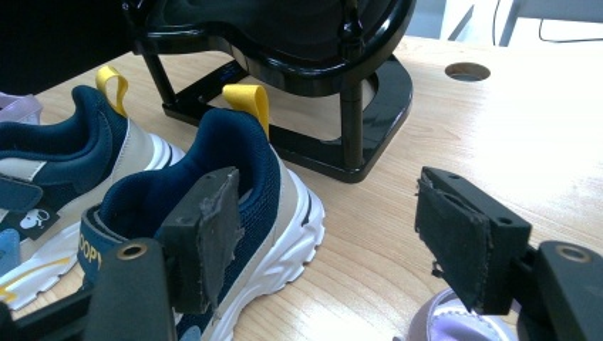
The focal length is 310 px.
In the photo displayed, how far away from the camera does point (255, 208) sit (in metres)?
0.155

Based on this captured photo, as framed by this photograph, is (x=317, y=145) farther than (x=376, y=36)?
Yes

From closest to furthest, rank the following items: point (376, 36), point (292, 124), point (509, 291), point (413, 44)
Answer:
point (509, 291) → point (376, 36) → point (292, 124) → point (413, 44)

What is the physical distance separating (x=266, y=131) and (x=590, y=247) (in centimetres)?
21.9

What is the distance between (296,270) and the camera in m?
0.203

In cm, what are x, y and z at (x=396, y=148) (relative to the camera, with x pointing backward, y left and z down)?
(-28.7, -8.8, -2.0)

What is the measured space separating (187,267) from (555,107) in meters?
0.370

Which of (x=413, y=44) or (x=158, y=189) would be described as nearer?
(x=158, y=189)

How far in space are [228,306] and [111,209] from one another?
7.6 centimetres

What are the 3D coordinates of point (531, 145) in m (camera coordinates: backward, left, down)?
(-0.268, -0.202, -0.021)

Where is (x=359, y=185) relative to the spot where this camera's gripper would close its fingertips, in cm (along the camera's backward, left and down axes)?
(-14.8, -4.0, 0.7)

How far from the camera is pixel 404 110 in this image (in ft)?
1.022

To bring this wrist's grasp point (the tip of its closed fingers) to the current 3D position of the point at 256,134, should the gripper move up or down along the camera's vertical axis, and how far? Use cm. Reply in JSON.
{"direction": "up", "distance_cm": 2.5}

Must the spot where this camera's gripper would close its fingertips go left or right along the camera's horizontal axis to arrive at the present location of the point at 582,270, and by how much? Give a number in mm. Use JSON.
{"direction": "right", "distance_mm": 43}

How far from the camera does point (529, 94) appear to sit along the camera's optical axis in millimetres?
322

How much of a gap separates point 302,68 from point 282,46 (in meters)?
0.028

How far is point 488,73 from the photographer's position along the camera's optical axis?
0.362 m

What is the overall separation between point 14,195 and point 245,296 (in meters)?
0.157

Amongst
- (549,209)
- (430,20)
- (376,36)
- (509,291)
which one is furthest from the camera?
(430,20)

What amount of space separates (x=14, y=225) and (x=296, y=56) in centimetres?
21.5

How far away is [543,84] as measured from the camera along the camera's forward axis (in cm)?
33.1

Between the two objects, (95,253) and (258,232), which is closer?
(95,253)

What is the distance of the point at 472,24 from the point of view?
189.0 cm

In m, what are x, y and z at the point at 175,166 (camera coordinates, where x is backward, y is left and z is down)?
(-0.181, 0.073, -0.002)

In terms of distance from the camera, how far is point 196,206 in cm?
7.7

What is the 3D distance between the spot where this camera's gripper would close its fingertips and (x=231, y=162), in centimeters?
8.6

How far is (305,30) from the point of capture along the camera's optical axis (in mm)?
220
